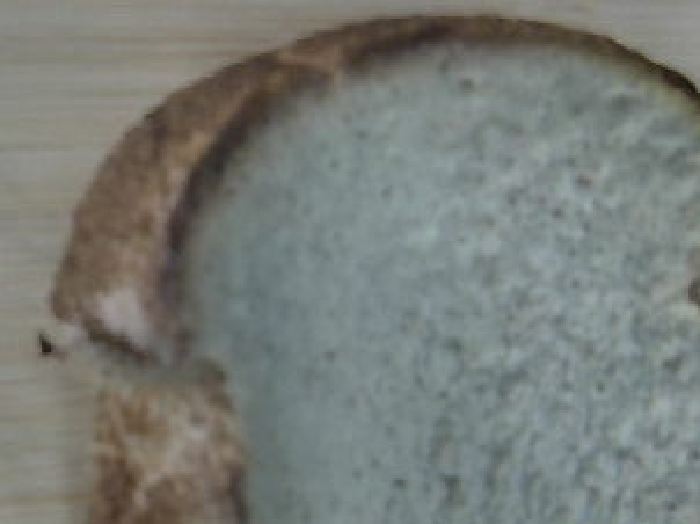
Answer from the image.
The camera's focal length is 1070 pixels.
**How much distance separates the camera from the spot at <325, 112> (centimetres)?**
11.9 centimetres.

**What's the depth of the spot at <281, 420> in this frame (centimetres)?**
11.7 centimetres.

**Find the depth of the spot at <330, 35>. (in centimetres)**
12.9 centimetres.

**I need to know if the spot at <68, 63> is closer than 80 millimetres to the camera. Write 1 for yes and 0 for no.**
0

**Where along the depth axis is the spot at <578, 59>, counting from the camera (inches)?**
5.2 inches.

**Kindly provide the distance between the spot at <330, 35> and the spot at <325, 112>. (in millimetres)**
14 millimetres.

